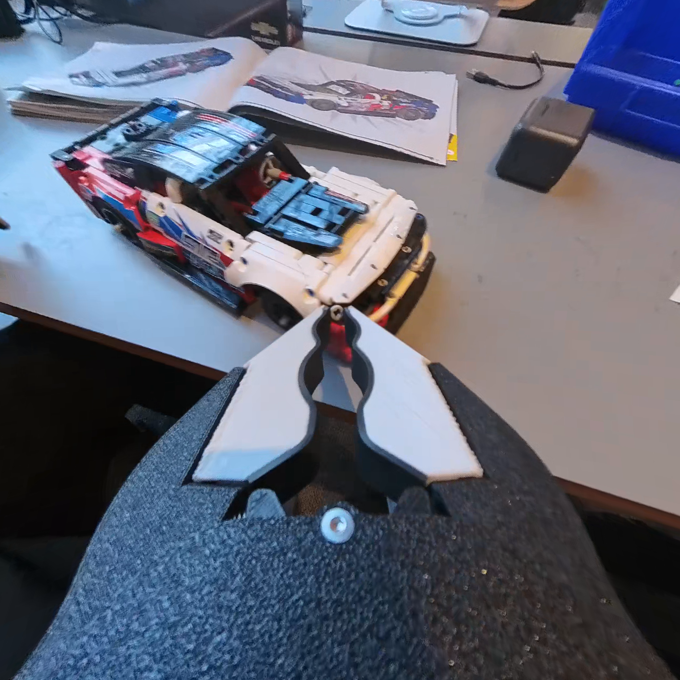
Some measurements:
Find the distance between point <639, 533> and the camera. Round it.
Point <639, 533> sits about 46cm away.
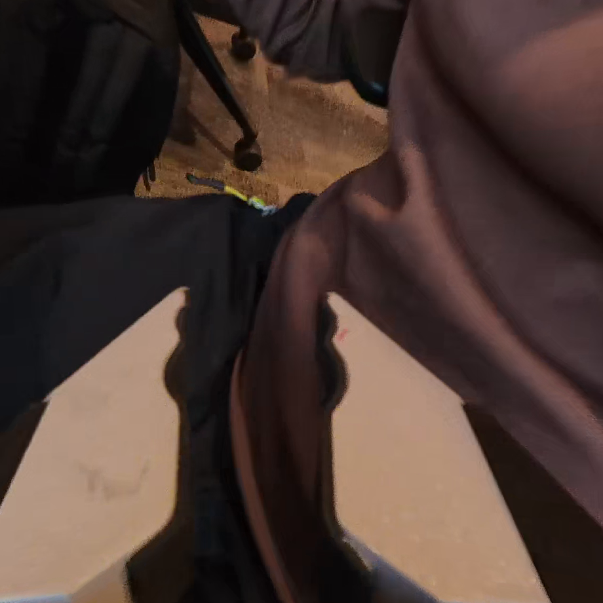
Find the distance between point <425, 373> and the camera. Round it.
Point <425, 373> sits about 10cm away.
